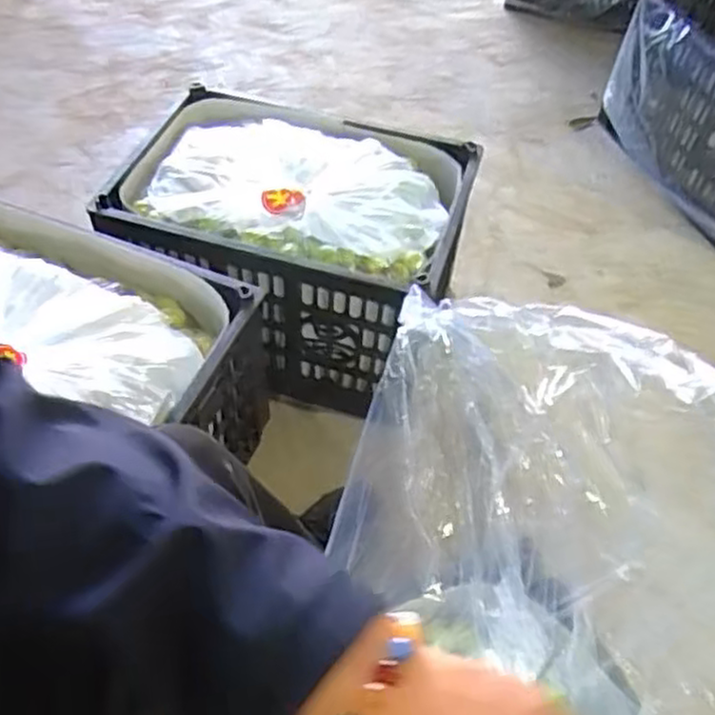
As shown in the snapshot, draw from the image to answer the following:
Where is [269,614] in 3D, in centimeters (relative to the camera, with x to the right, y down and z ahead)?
(-3.7, 10.7, 30.0)

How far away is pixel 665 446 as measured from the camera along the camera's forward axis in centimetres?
40.5

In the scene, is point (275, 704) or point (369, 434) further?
point (369, 434)

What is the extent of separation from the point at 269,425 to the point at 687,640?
0.785 metres

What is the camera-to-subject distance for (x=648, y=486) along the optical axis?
1.413ft

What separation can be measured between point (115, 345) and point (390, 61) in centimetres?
128.6

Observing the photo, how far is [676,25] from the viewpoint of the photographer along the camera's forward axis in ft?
4.688

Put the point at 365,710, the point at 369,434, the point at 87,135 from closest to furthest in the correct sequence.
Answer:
the point at 365,710
the point at 369,434
the point at 87,135

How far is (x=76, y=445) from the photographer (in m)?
0.349

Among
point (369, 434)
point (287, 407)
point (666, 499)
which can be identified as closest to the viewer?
point (666, 499)

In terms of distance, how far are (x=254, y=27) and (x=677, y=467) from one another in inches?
73.10

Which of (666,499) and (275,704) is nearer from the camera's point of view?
(275,704)

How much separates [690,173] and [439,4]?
36.83 inches

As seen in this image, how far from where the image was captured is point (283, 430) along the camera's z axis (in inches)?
45.54

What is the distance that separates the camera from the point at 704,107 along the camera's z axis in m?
1.426

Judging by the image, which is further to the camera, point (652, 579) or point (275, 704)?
point (652, 579)

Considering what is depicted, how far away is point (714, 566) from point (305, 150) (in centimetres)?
84.0

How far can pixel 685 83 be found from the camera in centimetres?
144.8

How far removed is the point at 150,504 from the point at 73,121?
61.23 inches

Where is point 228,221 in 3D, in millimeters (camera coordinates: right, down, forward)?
(-183, -187, 1024)

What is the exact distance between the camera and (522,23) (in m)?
1.990

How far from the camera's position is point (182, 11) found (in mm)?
1997

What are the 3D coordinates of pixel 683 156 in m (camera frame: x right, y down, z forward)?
(0.624, -0.386, 1.493)
